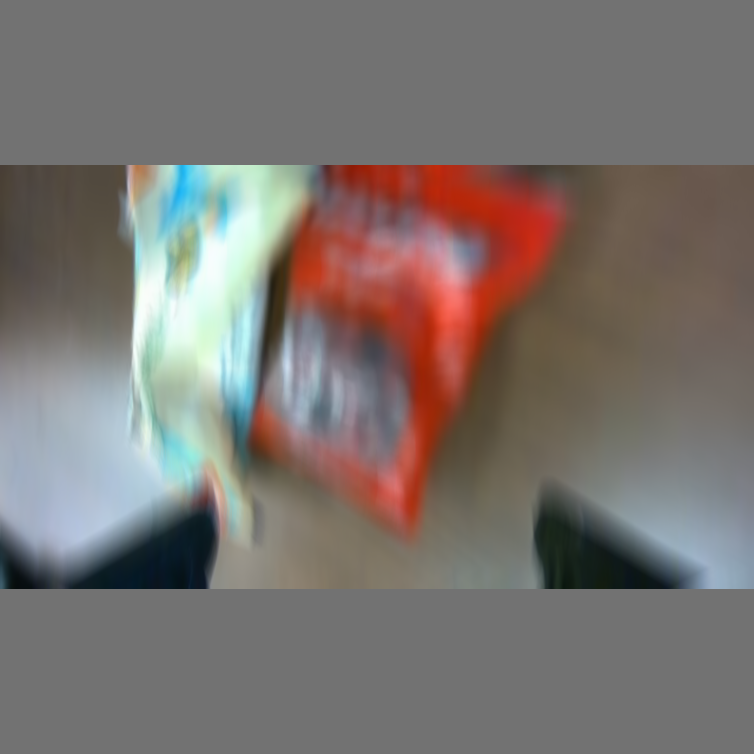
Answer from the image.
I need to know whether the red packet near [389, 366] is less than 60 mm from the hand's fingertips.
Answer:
Nope
